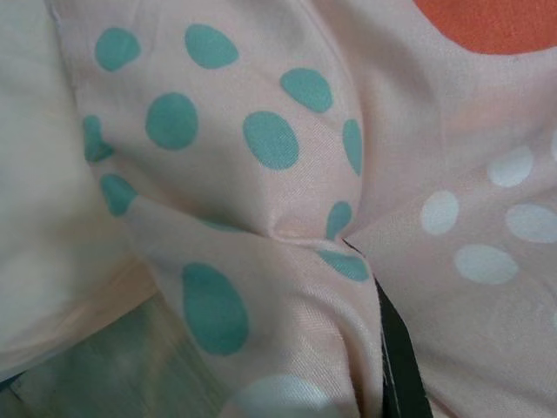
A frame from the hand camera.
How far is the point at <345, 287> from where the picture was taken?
6.7 cm.
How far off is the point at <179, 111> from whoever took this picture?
6.9 cm.
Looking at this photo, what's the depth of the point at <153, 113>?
7.1 cm.
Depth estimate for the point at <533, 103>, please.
8.9 cm.
